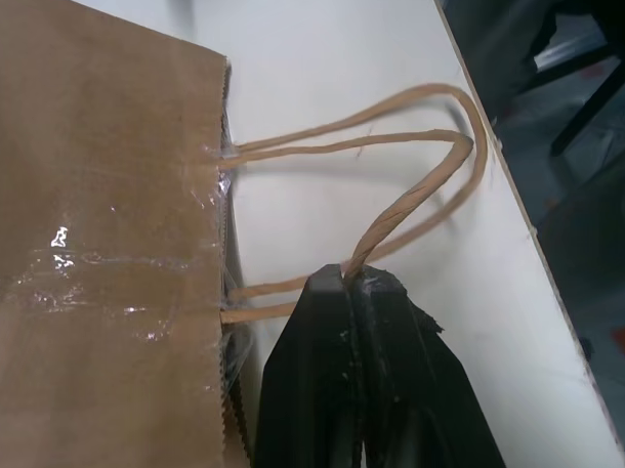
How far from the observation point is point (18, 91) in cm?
12.3

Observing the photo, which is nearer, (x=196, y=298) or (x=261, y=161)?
(x=196, y=298)

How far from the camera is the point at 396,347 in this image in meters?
0.07

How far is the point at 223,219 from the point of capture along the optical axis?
0.13 meters

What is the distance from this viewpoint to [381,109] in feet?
0.44

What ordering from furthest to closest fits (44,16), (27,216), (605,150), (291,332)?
(605,150) → (44,16) → (27,216) → (291,332)

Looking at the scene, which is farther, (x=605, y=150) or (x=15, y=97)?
(x=605, y=150)

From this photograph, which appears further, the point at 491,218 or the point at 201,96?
the point at 201,96

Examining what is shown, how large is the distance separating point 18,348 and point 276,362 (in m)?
0.07

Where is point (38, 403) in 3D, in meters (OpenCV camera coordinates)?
(-0.065, 0.040, 0.093)

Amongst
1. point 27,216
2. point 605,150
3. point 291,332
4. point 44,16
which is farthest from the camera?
point 605,150

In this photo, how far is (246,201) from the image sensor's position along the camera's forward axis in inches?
5.70

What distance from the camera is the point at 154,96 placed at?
0.14 meters

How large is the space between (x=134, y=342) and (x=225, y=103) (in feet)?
0.34

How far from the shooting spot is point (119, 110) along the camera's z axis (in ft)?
0.44

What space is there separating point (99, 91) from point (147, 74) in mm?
18

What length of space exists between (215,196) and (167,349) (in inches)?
2.01

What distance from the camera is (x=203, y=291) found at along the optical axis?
0.372 feet

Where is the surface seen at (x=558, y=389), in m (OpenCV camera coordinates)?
(0.061, 0.039, 0.098)

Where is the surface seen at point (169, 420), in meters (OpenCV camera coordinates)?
(-0.035, 0.045, 0.096)

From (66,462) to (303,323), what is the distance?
6.8 cm

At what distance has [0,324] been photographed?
10.0cm

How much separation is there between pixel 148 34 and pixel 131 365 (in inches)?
4.76
